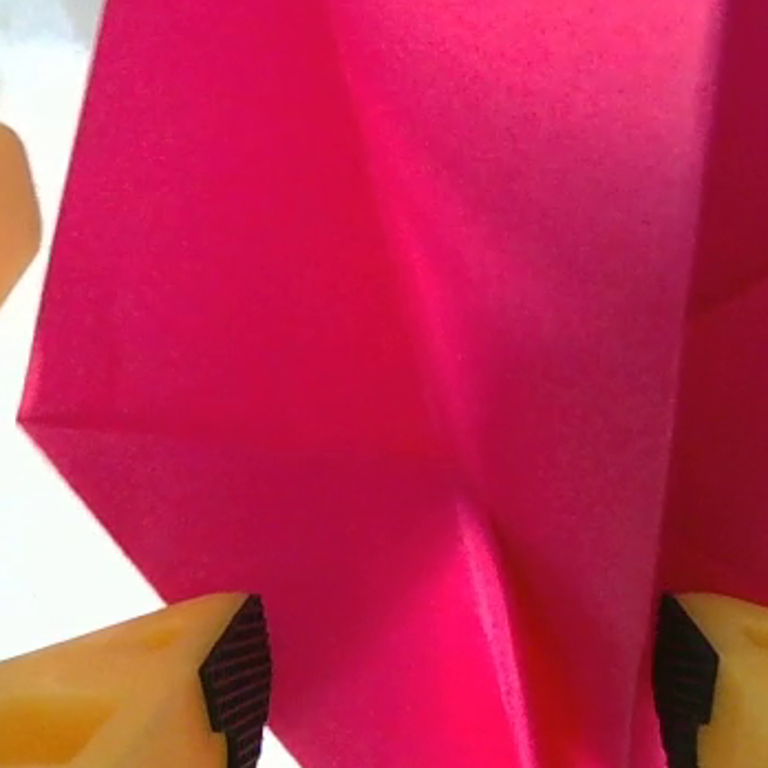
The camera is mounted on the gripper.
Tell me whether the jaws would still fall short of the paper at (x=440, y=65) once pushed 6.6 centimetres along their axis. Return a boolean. False
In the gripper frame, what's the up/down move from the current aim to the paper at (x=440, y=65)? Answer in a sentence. Move 5.4 centimetres up.
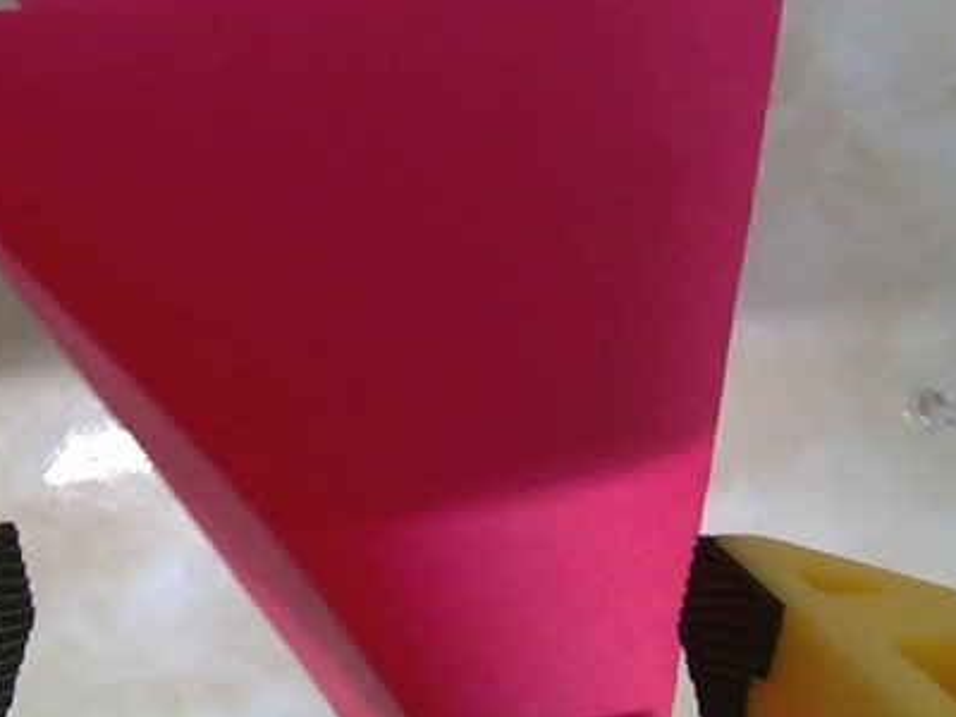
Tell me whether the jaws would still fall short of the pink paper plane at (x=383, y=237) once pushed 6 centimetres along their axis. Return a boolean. False
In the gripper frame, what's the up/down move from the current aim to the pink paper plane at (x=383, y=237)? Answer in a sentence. Move 2.2 centimetres up.
